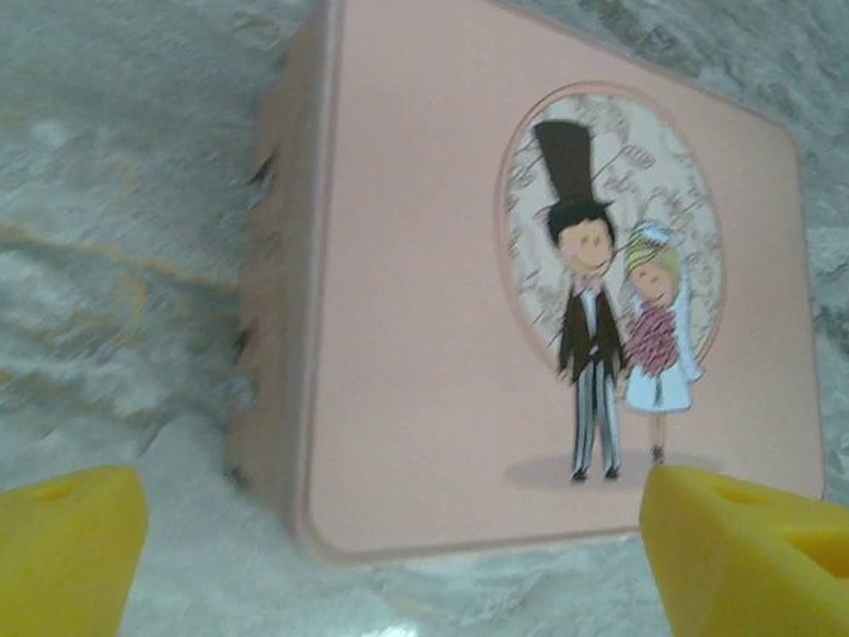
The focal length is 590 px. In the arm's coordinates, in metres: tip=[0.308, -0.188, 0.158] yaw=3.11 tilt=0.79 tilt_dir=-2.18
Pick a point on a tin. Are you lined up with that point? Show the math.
Tin: at (465, 338)
Going straight down, the gripper lands at: (257, 455)
Gap right in the image ≈ 0.057 m
Gap up in the image ≈ 0.033 m
Image right, in the arm's axes = (cos(yaw), sin(yaw)) = (cos(3.11), sin(3.11)) = (-1.000, 0.032)
Image up, in the arm's axes = (-sin(yaw), cos(yaw)) = (-0.032, -1.000)
Move = gap right × image right + gap up × image up = 0.057 × (-1.000, 0.032) + 0.033 × (-0.032, -1.000) = (-0.058, -0.031) m
Target = tip + move = (0.308, -0.188) + (-0.058, -0.031) = (0.250, -0.219) m
Distance to move = √((-0.058)² + (-0.031)²) = 0.066 m
Lined up (within 0.02 m)? 0.066 ≥ 0.02, so no
